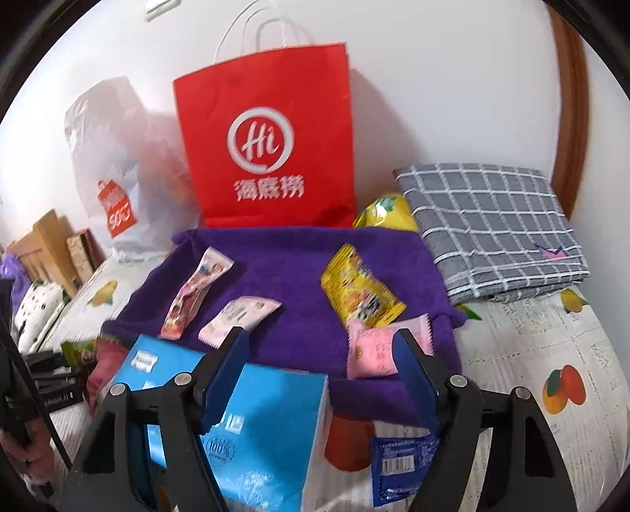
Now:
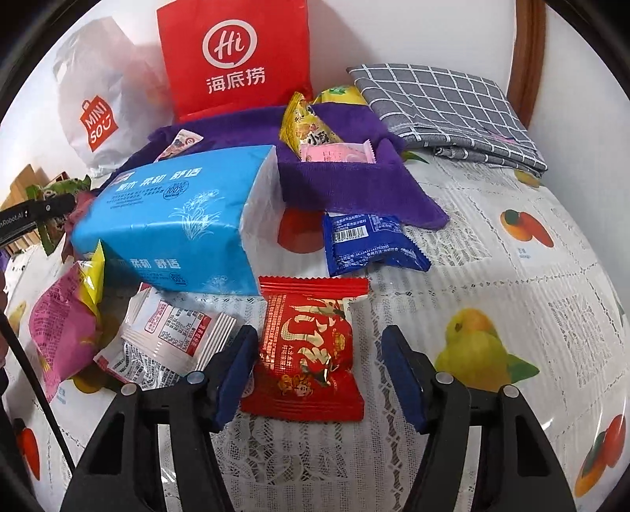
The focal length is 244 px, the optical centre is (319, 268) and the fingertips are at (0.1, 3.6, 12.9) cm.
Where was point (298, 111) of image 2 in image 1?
[347, 272]
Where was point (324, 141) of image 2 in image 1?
[375, 310]
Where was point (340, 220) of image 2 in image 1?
[388, 444]
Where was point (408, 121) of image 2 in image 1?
[465, 267]
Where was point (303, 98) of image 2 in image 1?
[352, 251]
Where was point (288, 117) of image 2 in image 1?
[333, 269]
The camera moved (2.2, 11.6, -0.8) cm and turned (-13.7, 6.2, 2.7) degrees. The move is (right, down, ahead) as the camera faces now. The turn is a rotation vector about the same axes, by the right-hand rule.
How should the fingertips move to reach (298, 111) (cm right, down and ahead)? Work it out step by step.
In image 1: (347, 272)
Lens distortion: too large to triangulate
Estimated depth ≈ 21.5 cm
Right of the camera ≈ -2.2 cm
Down from the camera ≈ -16.4 cm
Offset = (right, down, depth) − fingertips = (-2.2, -16.4, 21.5) − (0.1, 3.6, 12.9) = (-2.3, -20.0, 8.6) cm
Would the fingertips close on that exact spot? no
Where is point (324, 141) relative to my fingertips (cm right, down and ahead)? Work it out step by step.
In image 1: (375, 310)
Lens distortion: too large to triangulate
Estimated depth ≈ 23.1 cm
Right of the camera ≈ 0.5 cm
Down from the camera ≈ -13.3 cm
Offset = (right, down, depth) − fingertips = (0.5, -13.3, 23.1) − (0.1, 3.6, 12.9) = (0.4, -16.9, 10.2) cm
Would the fingertips close on that exact spot? no
